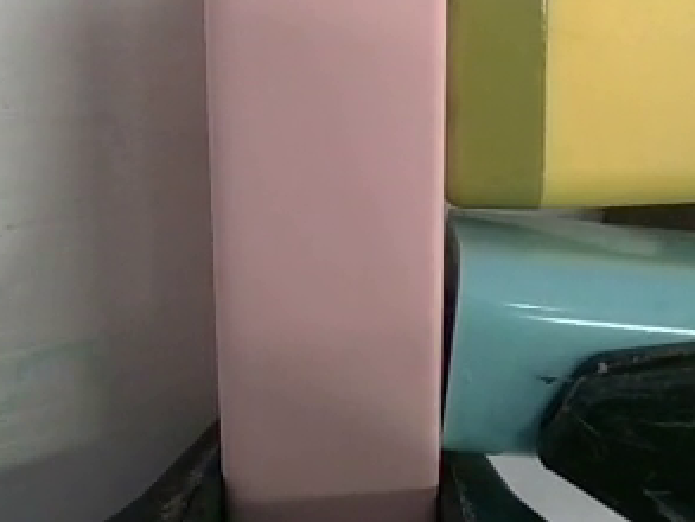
Along the camera's viewing axis, the spot at 499,174 is 11.6 cm out.
The spot at 58,376 sits 13.1 cm from the camera.
In terms of distance to the camera, between the spot at 437,36 and the spot at 62,13 the larger belongs to the spot at 62,13.
The photo places the spot at 138,36 at a depth of 13.0 cm.
When the spot at 112,364 and the spot at 295,442 are compared by distance to the camera, the closer is the spot at 295,442.
The distance from the spot at 437,36 to the spot at 112,364 is 6.8 cm.
